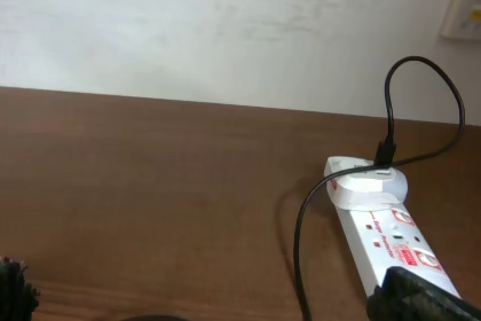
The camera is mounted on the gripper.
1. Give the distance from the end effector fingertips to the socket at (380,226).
about 295 millimeters
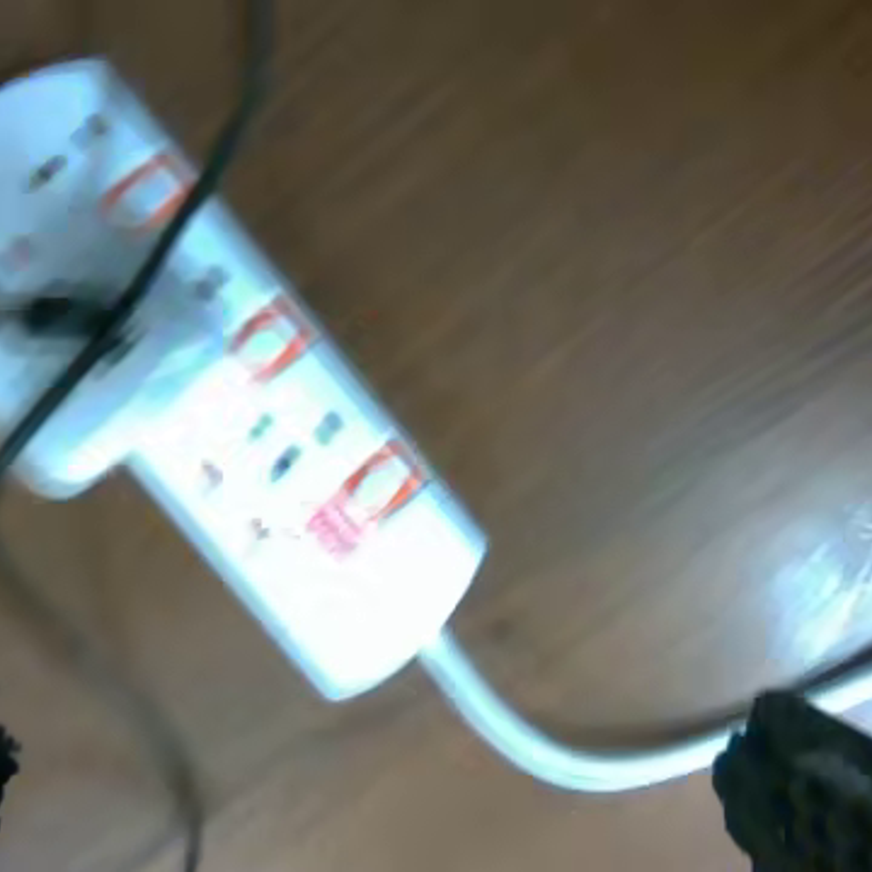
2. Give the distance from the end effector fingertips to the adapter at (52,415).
about 147 millimeters
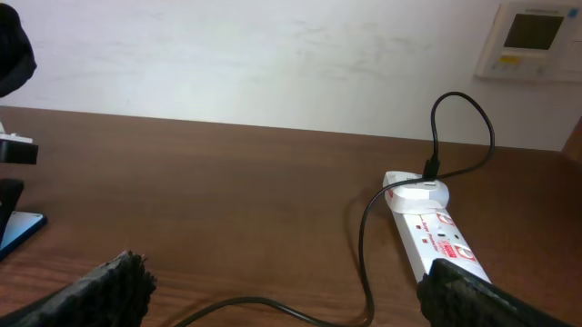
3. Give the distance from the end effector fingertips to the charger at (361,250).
about 257 millimeters
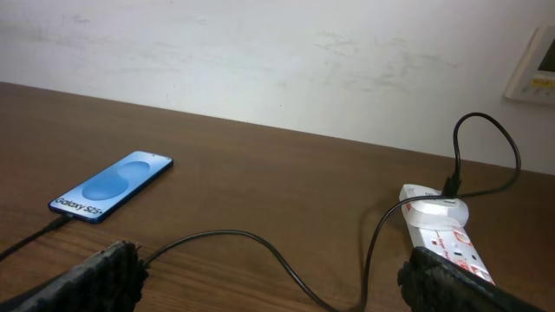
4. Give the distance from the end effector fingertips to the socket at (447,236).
about 323 millimeters
